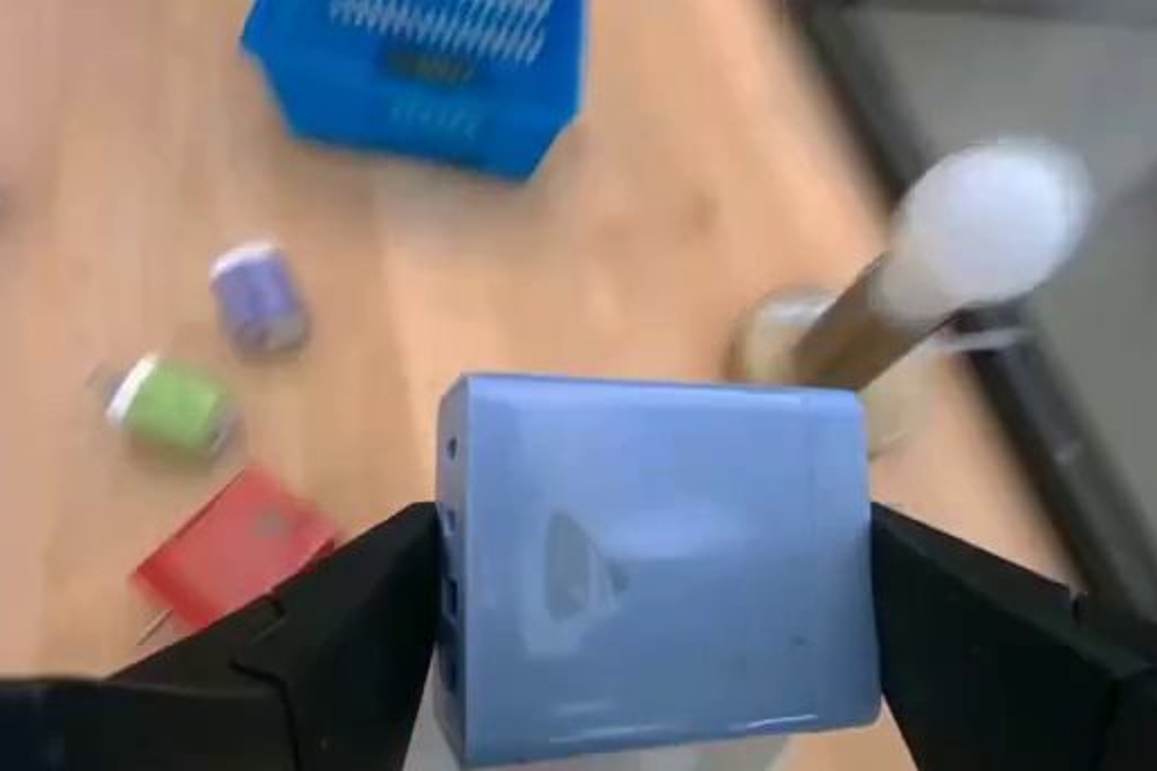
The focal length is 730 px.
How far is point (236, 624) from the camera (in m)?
0.068
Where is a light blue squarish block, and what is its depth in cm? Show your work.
Location: (658, 563)
Edges: (655, 382), (659, 745)
Span in the image = √((659 - 655)² + (745 - 382)²) = 363 px
True span ≈ 4.3 cm
Distance = focal length · true span / span in the image = 730 · 4.3 / 363 = 8.6 cm
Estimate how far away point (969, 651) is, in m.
0.076
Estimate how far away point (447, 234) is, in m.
0.361
